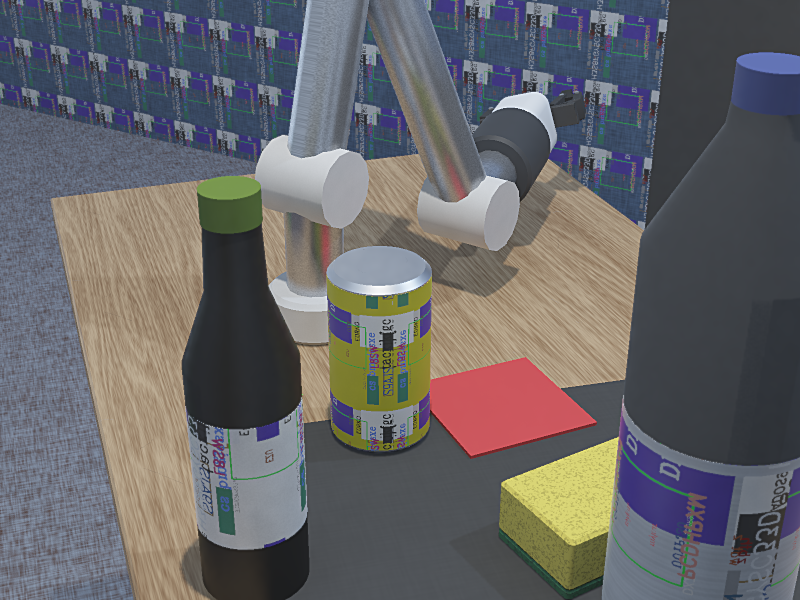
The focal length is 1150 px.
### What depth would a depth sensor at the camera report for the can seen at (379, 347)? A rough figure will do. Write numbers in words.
Seventy centimetres.

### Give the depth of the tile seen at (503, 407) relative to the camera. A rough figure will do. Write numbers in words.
Seventy-nine centimetres.

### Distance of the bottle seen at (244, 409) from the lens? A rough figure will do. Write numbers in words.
Fifty-six centimetres.

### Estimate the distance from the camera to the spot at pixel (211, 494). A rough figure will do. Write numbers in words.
Fifty-nine centimetres.

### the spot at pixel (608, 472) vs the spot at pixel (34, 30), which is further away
The spot at pixel (34, 30).

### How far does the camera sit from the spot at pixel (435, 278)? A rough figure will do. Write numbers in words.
Ninety-eight centimetres.

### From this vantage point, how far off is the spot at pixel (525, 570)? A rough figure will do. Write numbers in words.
Sixty-five centimetres.

